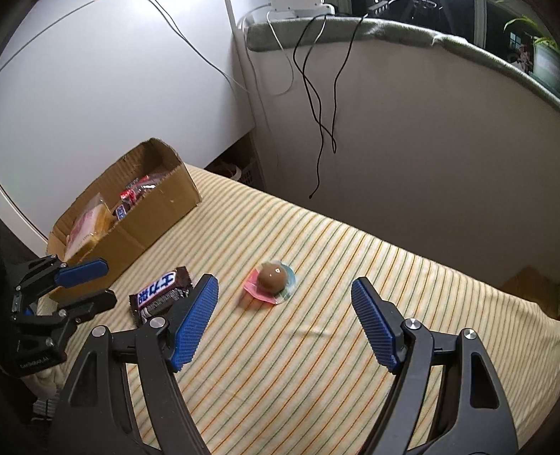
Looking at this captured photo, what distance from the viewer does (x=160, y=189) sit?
21.1 centimetres

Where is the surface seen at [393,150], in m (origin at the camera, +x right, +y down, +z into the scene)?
(0.248, -0.167, 0.410)

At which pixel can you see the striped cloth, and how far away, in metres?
(352,267), 0.189 metres

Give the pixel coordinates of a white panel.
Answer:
(104, 85)

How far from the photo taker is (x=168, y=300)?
179mm

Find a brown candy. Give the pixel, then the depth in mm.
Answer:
(270, 281), 181 mm

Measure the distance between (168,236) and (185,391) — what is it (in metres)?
0.179

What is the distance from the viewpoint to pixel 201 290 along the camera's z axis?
9.6 cm

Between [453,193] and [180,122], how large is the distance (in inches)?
25.39

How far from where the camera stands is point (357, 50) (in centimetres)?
28.9

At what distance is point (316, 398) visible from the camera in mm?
128

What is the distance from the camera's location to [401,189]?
1.536 feet

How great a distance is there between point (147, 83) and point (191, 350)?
1.544ft

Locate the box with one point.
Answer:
[139,224]

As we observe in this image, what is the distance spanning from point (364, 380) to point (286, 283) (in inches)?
4.20

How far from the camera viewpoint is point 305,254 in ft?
0.672

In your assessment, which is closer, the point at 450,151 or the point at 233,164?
the point at 450,151

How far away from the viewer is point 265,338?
165mm

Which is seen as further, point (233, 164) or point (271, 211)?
point (233, 164)

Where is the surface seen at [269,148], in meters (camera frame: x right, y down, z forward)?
(-0.034, -0.248, 0.663)

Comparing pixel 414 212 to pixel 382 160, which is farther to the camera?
pixel 414 212
